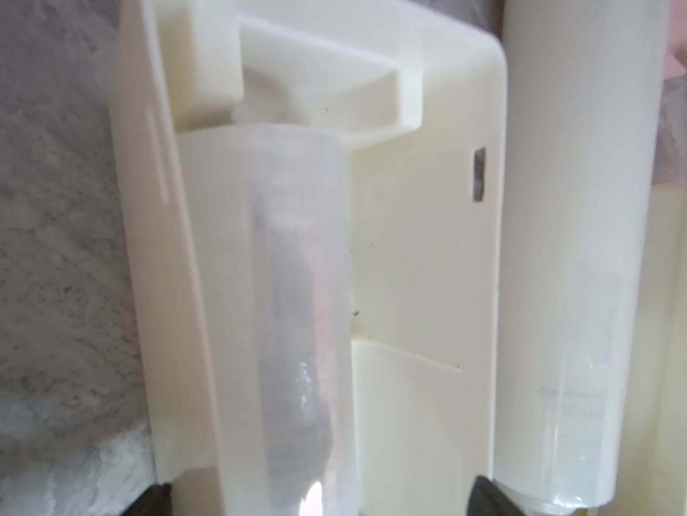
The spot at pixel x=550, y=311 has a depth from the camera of 16.7 cm.
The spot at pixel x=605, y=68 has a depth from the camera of 16.4 cm.
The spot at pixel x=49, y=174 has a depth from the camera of 9.2 cm.
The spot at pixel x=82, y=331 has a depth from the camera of 9.6 cm.
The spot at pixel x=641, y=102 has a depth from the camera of 16.6 cm.
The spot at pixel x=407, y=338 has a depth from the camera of 13.1 cm.
